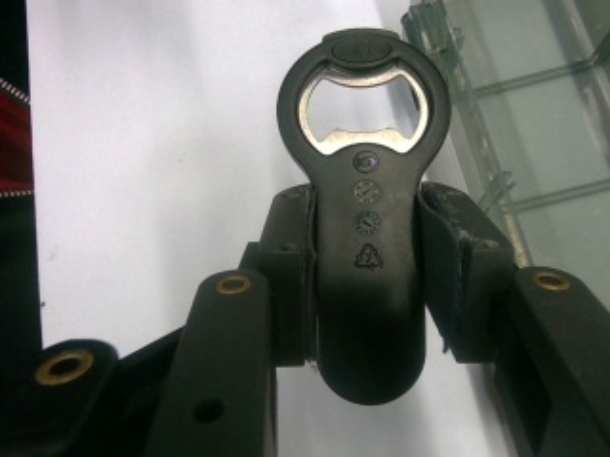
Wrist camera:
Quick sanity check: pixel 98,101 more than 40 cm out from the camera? no
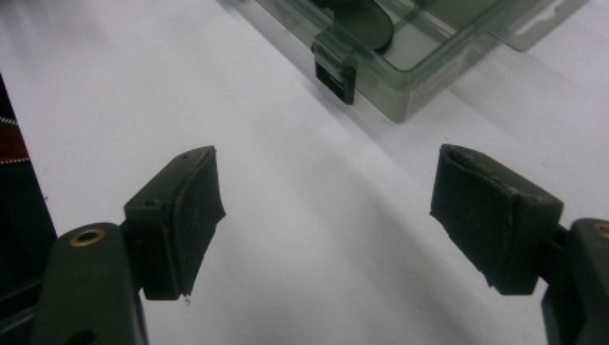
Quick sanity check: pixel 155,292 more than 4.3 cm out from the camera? yes
